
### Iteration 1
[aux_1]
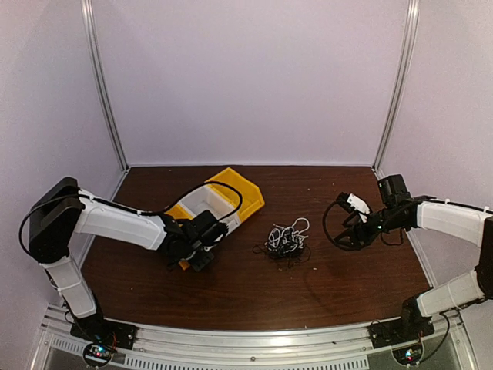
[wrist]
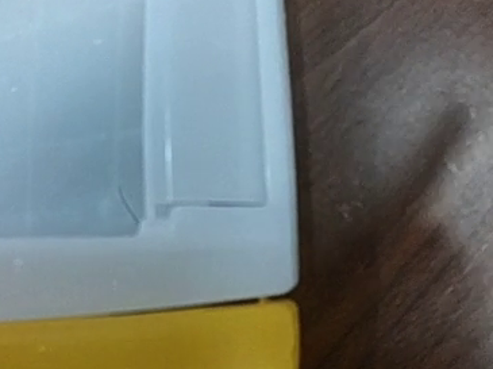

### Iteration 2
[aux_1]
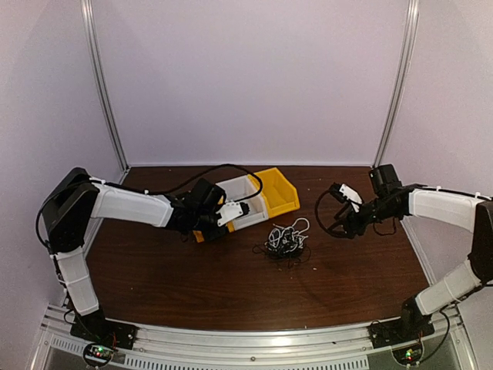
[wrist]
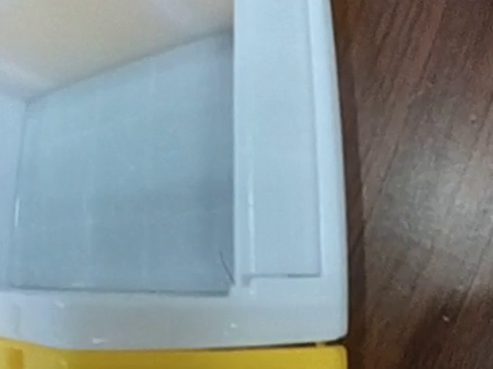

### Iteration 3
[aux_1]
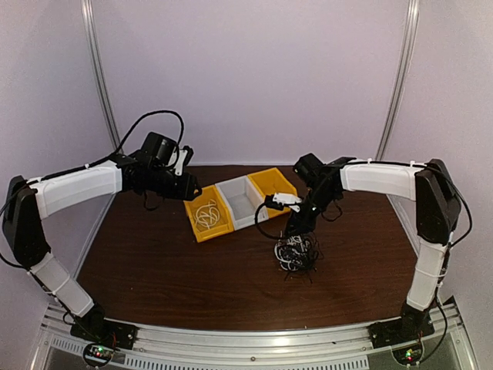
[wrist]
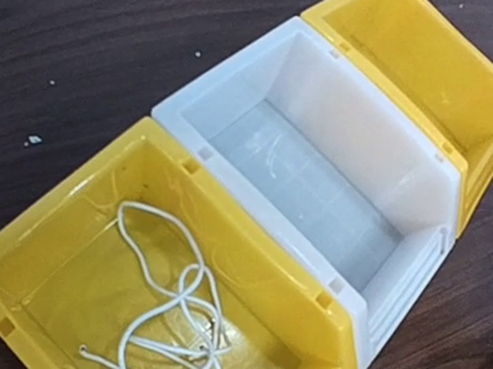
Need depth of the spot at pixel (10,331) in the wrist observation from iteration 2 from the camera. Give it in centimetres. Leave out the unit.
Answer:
8.6
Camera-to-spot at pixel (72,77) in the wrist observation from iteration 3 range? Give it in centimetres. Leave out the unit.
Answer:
30.8
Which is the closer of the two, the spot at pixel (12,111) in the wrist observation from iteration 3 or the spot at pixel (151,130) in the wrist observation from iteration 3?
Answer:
spot at pixel (151,130) in the wrist observation from iteration 3
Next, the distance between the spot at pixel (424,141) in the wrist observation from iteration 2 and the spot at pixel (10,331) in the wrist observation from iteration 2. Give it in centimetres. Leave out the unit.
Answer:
12.4
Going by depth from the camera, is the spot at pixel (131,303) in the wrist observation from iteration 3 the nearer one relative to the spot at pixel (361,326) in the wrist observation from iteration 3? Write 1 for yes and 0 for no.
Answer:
0
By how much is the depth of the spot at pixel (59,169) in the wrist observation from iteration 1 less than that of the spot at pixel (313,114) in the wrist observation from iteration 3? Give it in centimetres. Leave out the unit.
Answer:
17.9
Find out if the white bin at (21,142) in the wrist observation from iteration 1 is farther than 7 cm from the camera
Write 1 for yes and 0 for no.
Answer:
1
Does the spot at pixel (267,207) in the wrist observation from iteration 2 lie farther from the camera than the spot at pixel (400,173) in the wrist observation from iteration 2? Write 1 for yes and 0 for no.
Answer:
0
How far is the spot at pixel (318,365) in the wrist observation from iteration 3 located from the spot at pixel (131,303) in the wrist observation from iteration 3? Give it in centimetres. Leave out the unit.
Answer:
11.4
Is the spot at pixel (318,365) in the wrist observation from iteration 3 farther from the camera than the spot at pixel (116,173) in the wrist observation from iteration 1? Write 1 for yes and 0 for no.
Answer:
1
